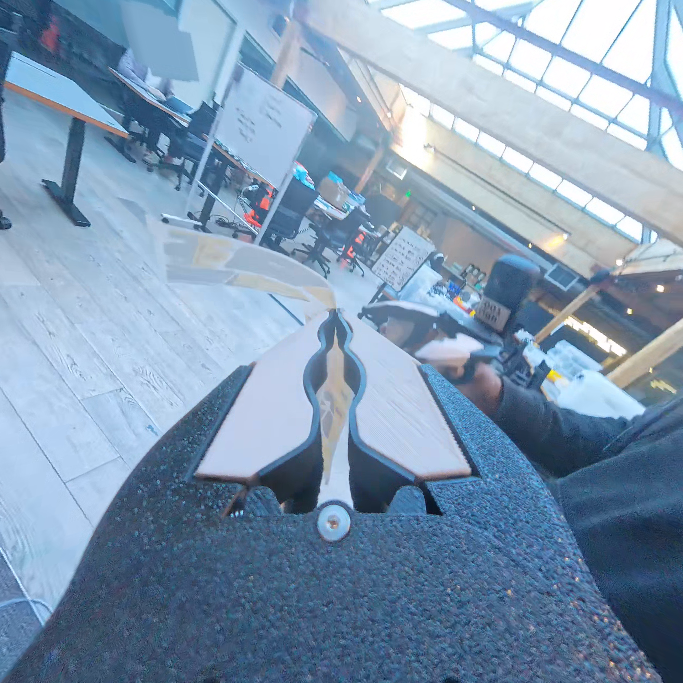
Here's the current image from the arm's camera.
[request] Please give distance of the spot at (622, 21) from the spot at (278, 233).
a: 5.45 m
b: 1.75 m
c: 3.09 m
[reply] a
[request] Of the two, the spot at (241, 370) and the spot at (622, 21), which is closest to the camera?
a: the spot at (241, 370)
b: the spot at (622, 21)
[reply] a
[request] Which is nearer to us in this shot, the spot at (278, 233) or the spot at (642, 65)?
a: the spot at (278, 233)
b: the spot at (642, 65)
[reply] a
[request] which is nearer, the spot at (162, 356) or the spot at (333, 647)
a: the spot at (162, 356)
b: the spot at (333, 647)
[reply] b
[request] Measure how far the spot at (241, 370) and the spot at (162, 356) are from each other.
a: 1.17 m
b: 0.55 m
c: 0.80 m
d: 1.71 m
[reply] d
